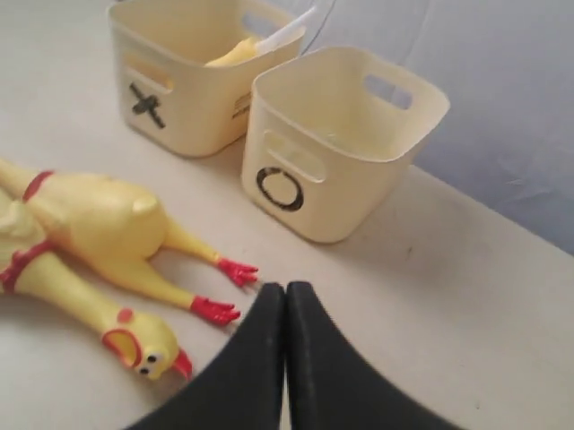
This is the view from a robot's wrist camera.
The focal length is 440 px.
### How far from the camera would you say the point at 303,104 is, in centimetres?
about 60.9 centimetres

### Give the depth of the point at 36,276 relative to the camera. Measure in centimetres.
about 35.4 centimetres

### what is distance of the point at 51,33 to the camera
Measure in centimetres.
about 71.7 centimetres

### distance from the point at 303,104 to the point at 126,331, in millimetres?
about 384 millimetres

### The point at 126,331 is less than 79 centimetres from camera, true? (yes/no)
yes

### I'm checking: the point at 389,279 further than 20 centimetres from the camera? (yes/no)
yes

